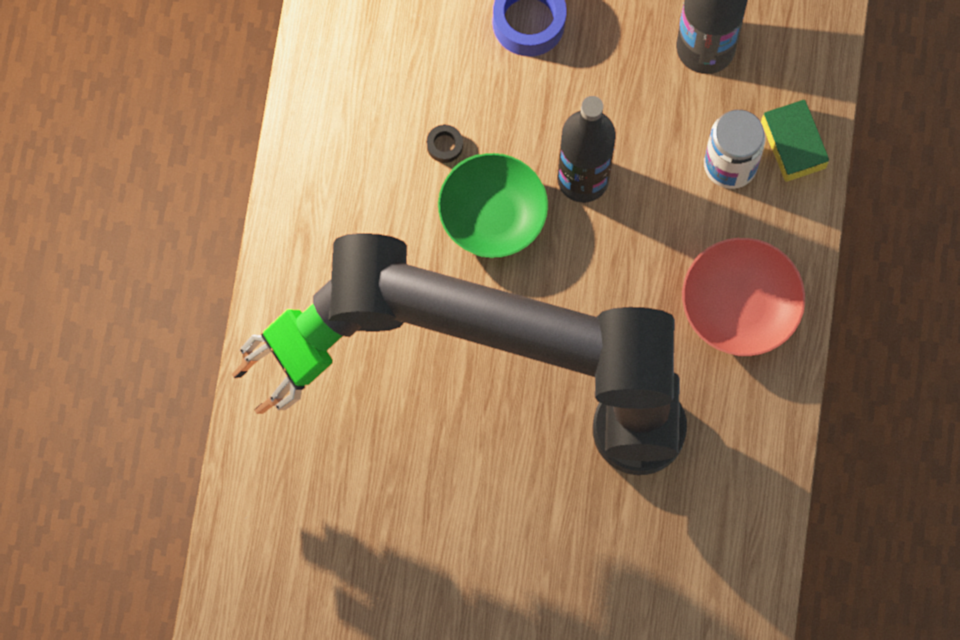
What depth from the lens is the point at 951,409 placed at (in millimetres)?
5164

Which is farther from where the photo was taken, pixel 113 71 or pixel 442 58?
pixel 113 71

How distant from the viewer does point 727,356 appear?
4.252 meters

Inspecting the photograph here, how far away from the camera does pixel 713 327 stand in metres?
4.255

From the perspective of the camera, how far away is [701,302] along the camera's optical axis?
13.989 feet

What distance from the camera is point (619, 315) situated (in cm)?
382.4

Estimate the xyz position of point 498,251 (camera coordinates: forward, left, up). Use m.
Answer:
(4.269, -0.026, 0.098)

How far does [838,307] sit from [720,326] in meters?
0.995

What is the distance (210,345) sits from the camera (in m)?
5.185

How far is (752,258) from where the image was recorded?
427.6 cm

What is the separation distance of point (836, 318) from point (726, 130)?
3.530 ft

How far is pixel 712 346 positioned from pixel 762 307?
10.9 centimetres

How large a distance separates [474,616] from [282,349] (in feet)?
1.514

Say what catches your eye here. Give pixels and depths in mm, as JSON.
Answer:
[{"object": "sponge", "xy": [795, 140], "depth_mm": 4304}, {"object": "bottle", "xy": [586, 152], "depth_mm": 4123}]

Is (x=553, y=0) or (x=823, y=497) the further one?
(x=823, y=497)

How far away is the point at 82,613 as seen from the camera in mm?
5054

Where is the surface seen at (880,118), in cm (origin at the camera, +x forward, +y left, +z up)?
(531.0, -71.2, 35.8)
